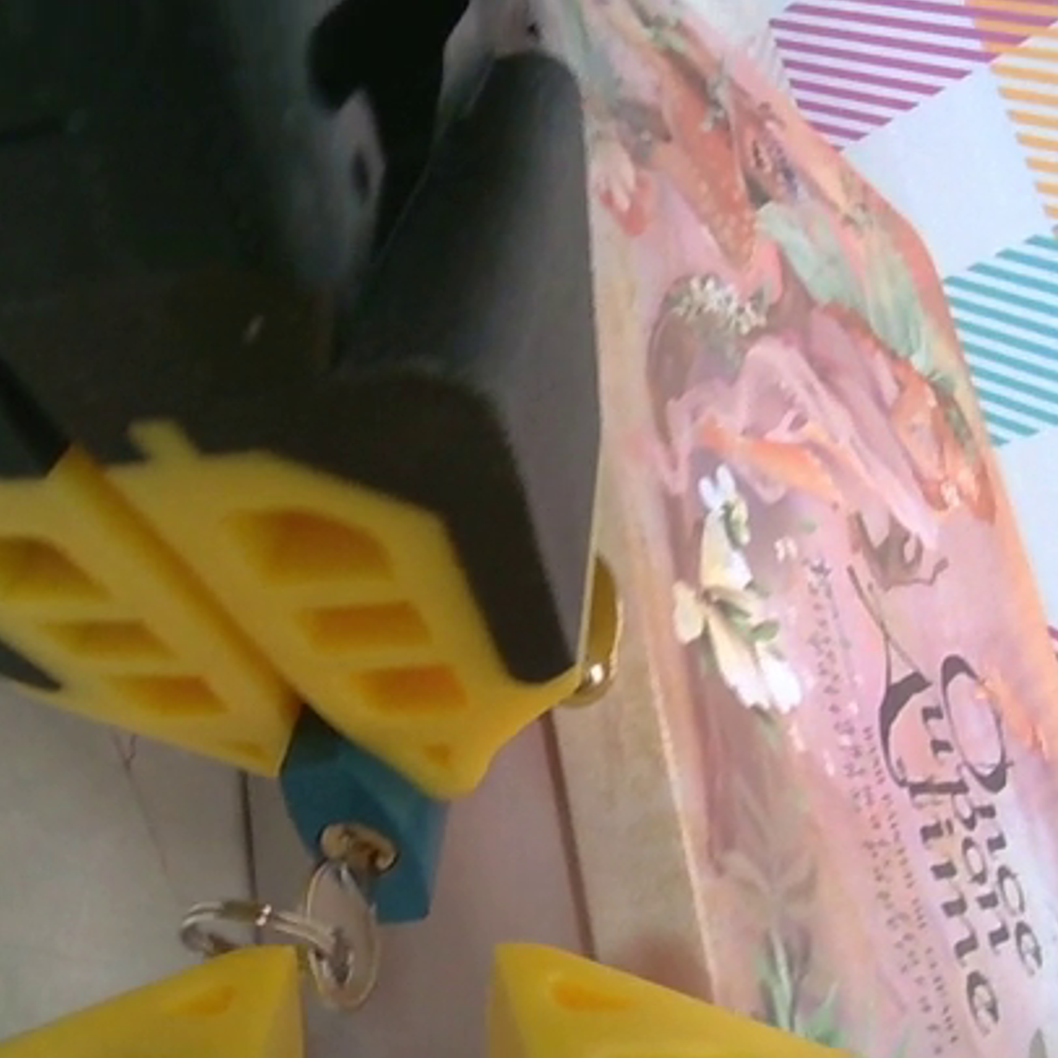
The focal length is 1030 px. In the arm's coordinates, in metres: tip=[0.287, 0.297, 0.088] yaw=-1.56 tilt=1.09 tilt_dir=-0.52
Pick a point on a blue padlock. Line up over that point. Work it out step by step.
Blue padlock: pixel (353, 814)
Where the gripper would land: (21, 1023)
Error right in the picture ~ -0.001 m
Error up in the picture ~ 0.018 m
Picture right, in the arm's axes = (cos(yaw), sin(yaw)) = (cos(-1.56), sin(-1.56)) = (0.011, -1.000)
Picture up, in the arm's axes = (-sin(yaw), cos(yaw)) = (1.000, 0.011)
Move = error right * picture right + error up * picture up = -0.001 * (0.011, -1.000) + 0.018 * (1.000, 0.011) = (0.018, 0.001) m
Goal = tip + move = (0.287, 0.297) + (0.018, 0.001) = (0.305, 0.298) m
Length of the move = sqrt(0.018**2 + 0.001**2) = 0.018 m
Lined up already (within 0.02 m)? 0.018 < 0.02, so yes
